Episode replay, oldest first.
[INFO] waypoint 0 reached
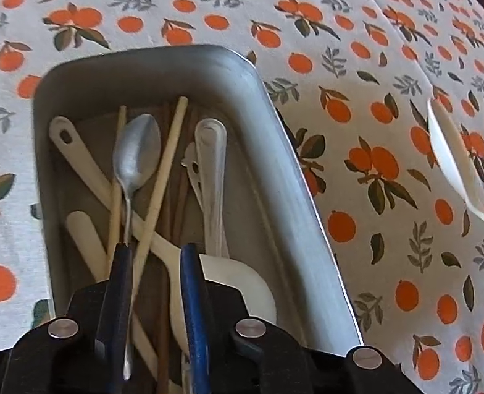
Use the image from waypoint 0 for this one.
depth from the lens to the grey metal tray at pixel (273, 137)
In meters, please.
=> 0.201 meters.
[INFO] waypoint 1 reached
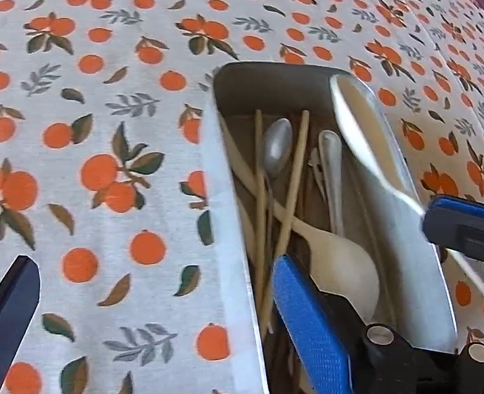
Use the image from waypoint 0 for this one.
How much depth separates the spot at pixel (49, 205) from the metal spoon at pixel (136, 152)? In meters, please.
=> 0.038 meters.
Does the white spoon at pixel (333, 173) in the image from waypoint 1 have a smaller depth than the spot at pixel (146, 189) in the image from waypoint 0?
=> No.
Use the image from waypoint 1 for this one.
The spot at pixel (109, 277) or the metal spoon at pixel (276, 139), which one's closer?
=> The spot at pixel (109, 277).
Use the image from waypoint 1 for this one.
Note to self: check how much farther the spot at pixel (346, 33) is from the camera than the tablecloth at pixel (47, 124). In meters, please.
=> 0.147 meters.
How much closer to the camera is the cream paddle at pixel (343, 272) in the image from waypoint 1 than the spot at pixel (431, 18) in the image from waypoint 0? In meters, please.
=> 0.193 meters.
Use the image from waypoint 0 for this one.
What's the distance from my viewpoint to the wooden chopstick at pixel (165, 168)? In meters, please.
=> 0.210 meters.
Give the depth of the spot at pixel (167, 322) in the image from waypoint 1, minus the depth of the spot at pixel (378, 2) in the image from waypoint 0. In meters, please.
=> -0.178 meters.
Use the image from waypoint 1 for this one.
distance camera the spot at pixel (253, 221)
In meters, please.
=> 0.241 meters.
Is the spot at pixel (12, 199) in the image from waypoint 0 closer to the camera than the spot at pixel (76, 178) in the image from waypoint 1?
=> Yes.
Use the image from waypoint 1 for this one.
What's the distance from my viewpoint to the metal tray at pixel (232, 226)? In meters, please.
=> 0.189 meters.
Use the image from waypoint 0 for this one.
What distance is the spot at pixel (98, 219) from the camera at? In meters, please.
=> 0.198 meters.
